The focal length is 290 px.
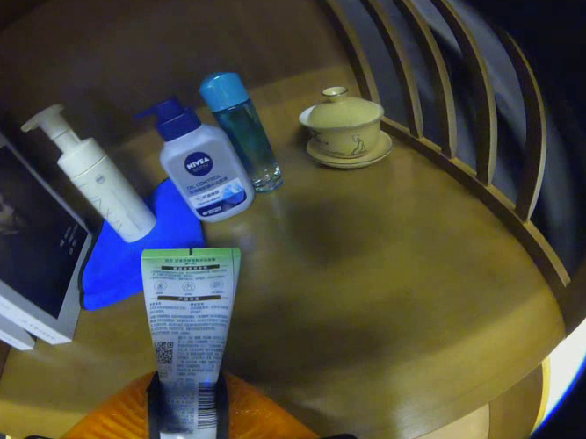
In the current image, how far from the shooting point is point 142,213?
0.805ft

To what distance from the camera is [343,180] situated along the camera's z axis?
0.905 feet

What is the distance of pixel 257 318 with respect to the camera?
0.586 ft

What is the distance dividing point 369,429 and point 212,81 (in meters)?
0.277

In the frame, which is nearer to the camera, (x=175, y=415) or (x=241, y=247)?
(x=175, y=415)

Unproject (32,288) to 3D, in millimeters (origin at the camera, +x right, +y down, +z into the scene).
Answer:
(-211, 61, 159)

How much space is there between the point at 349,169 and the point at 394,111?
107 mm

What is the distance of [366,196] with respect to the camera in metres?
0.251

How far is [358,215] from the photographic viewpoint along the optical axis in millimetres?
235

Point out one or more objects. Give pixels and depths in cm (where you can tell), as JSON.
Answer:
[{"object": "blue cloth", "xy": [133, 256], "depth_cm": 22.0}, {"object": "clear blue-capped bottle", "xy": [248, 129]}, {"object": "wooden countertop", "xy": [379, 283], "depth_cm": 18.2}, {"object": "white-and-green squeeze tube", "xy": [189, 319]}, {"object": "white pump bottle", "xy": [98, 177], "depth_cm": 20.4}, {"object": "saucer", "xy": [353, 161], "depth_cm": 26.3}]

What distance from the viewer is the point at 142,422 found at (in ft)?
0.204

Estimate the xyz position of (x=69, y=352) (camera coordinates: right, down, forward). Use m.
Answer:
(-0.188, 0.134, 0.169)

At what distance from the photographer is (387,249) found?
0.202 m

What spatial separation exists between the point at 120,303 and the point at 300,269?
160 millimetres

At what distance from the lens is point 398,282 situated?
7.07 inches

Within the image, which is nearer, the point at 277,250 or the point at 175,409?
the point at 175,409

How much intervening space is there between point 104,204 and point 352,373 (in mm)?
249

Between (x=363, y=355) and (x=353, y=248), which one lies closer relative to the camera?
(x=363, y=355)
